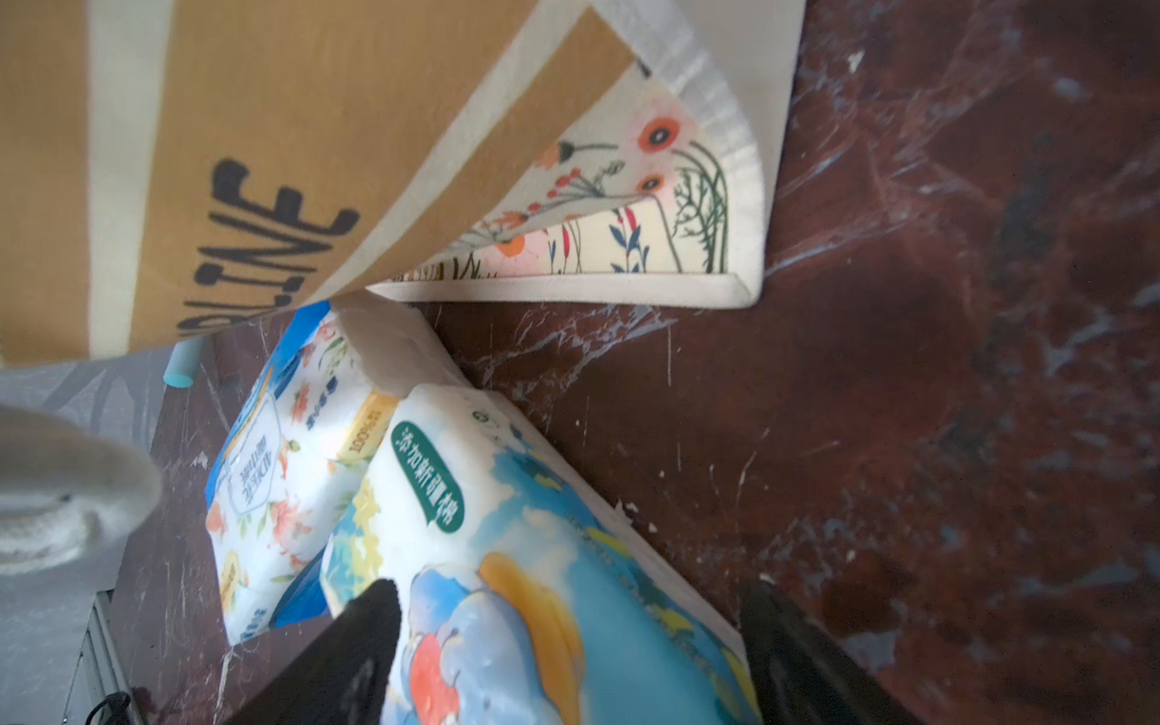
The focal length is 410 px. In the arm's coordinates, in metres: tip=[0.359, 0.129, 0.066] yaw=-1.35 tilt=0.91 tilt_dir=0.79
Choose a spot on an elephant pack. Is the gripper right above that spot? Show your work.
Elephant pack: pixel (533, 565)
Where the gripper would land: (569, 597)
Offset right in the picture ≈ -0.009 m
Offset up in the picture ≈ 0.005 m
Picture right, in the arm's axes = (cos(yaw), sin(yaw)) = (cos(-1.35), sin(-1.35)) = (0.219, -0.976)
Picture up, in the arm's axes = (-sin(yaw), cos(yaw)) = (0.976, 0.219)
Move = offset right × picture right + offset up × picture up = -0.009 × (0.219, -0.976) + 0.005 × (0.976, 0.219) = (0.003, 0.010) m
Goal = tip + move = (0.359, 0.129) + (0.003, 0.010) = (0.362, 0.139) m
Distance to move = √(0.003² + 0.010²) = 0.010 m
Lined up (within 0.02 m)? 0.010 < 0.02, so yes
